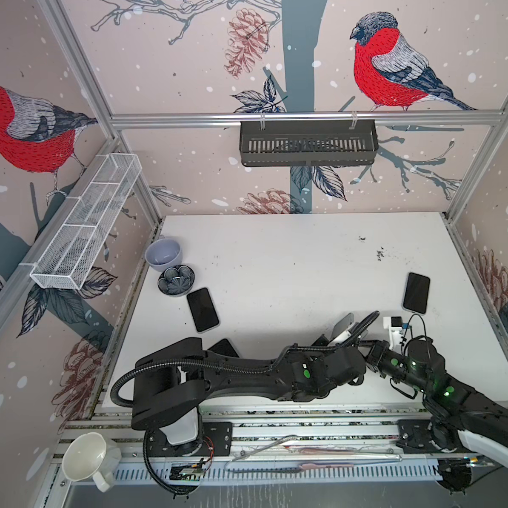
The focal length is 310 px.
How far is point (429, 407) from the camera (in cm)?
63.4
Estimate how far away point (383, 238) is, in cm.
118.3
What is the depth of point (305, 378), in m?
0.570
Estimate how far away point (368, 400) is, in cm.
80.7
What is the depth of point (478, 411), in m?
0.578
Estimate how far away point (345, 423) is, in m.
0.781
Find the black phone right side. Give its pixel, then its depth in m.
(421, 283), 1.052 m
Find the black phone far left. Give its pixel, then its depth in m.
(205, 317), 0.958 m
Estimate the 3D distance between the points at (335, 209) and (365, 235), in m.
0.173
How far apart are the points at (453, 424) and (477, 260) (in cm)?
68.3
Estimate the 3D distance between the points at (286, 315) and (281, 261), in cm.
21.7
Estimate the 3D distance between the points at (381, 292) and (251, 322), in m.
0.430
